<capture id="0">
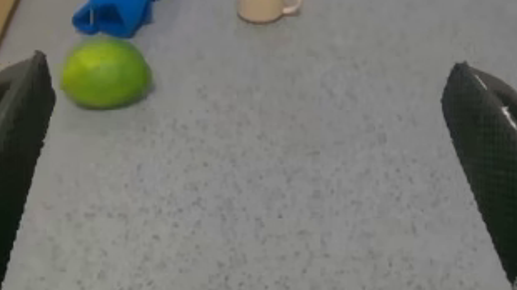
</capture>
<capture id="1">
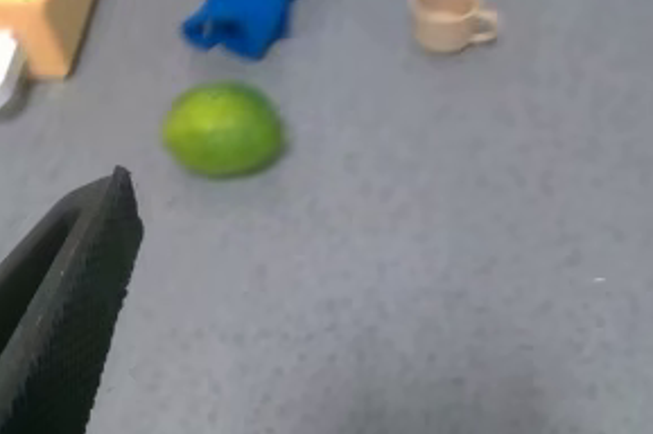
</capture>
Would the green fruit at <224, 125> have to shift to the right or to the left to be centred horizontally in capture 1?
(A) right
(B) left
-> (A)
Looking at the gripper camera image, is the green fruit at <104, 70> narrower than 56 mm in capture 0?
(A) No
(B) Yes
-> (A)
